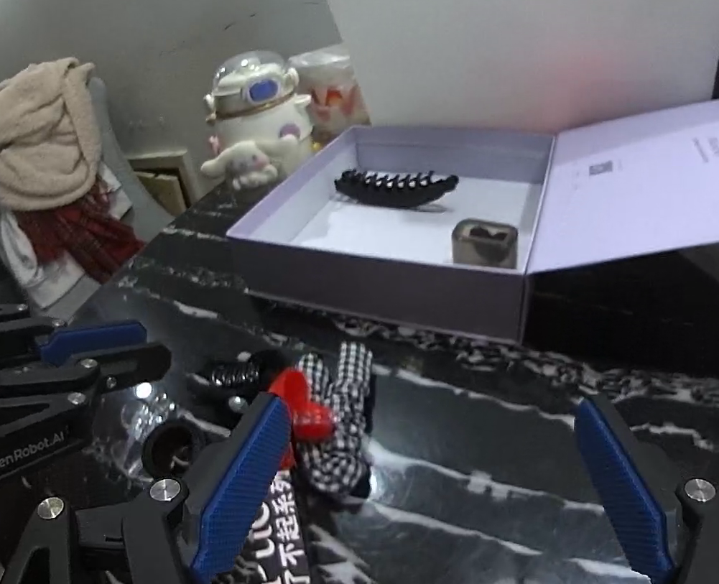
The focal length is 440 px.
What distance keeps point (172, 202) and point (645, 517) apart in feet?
3.907

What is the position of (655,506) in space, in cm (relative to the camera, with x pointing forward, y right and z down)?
(6.1, 5.2, 4.1)

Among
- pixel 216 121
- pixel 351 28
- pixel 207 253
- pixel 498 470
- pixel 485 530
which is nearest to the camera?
pixel 485 530

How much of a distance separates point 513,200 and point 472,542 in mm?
310

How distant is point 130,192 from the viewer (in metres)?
0.949

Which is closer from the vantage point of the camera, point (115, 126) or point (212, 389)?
point (212, 389)

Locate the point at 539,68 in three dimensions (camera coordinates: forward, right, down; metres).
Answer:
(0.325, 0.150, -0.195)

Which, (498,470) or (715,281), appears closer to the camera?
(498,470)

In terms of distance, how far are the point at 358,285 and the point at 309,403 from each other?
10.3cm

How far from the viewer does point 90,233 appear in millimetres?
853

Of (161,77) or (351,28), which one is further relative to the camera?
(161,77)

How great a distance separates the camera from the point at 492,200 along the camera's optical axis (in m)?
0.399

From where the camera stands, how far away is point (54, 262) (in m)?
0.793

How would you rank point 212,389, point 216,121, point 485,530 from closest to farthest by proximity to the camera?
point 485,530, point 212,389, point 216,121

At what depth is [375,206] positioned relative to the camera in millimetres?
425

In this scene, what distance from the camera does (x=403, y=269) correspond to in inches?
10.47

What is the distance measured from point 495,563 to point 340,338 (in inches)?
7.02

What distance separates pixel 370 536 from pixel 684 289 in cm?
27.8

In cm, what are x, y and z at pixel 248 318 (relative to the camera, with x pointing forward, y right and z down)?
(33.8, -8.7, 2.1)

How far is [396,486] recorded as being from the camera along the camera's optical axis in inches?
8.39

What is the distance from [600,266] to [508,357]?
0.119 m

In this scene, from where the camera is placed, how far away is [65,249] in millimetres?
818

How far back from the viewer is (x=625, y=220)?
21.4cm
